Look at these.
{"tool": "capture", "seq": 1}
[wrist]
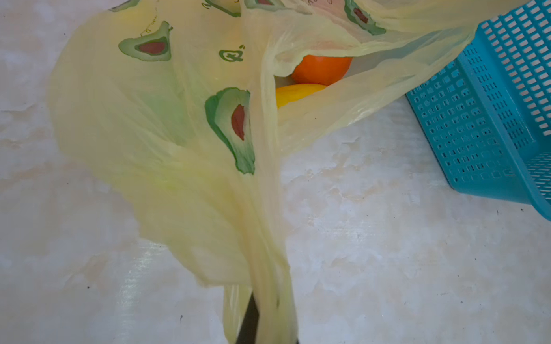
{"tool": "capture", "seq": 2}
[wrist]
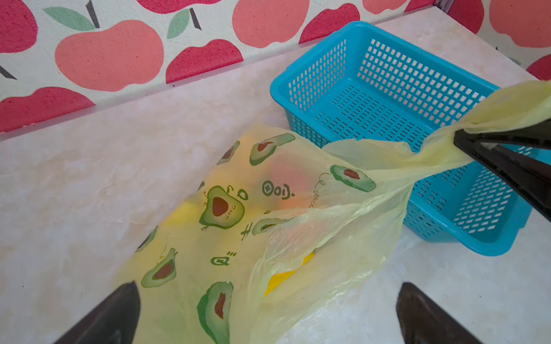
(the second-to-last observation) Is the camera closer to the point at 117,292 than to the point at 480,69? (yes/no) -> yes
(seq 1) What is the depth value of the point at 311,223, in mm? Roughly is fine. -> Somewhere near 293 mm.
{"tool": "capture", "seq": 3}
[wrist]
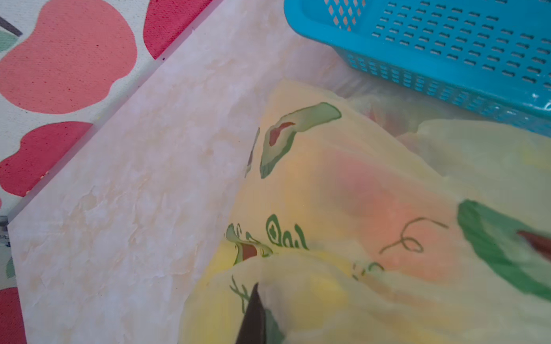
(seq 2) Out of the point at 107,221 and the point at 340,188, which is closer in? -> The nearer one is the point at 340,188.
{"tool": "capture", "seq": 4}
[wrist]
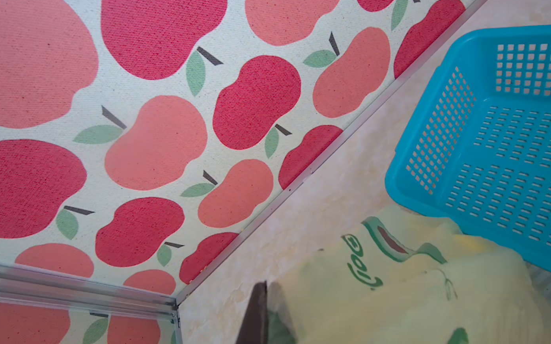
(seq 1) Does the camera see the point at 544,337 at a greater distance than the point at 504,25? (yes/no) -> no
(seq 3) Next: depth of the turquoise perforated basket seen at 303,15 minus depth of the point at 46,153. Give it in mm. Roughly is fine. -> My estimate is -230 mm.
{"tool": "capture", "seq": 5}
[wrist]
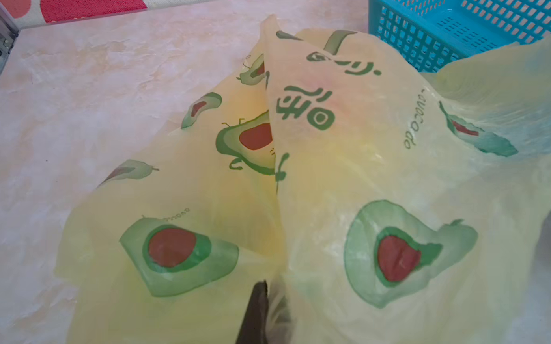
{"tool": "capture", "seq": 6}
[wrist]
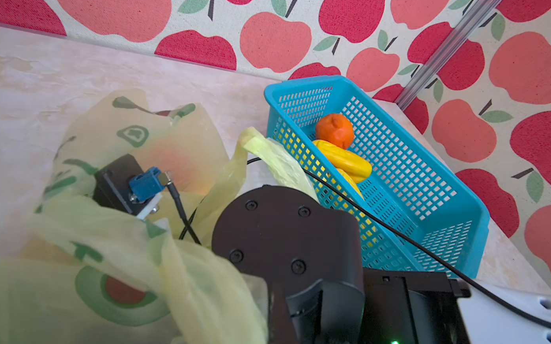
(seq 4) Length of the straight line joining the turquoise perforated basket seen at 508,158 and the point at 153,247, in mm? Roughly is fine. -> About 640 mm.
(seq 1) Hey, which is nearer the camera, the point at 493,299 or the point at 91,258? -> the point at 91,258
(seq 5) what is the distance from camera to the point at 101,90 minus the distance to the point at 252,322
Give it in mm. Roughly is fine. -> It's 287 mm deeper.
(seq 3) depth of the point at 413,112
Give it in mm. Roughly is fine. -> About 258 mm from the camera.
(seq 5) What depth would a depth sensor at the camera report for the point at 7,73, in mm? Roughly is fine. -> Approximately 376 mm.
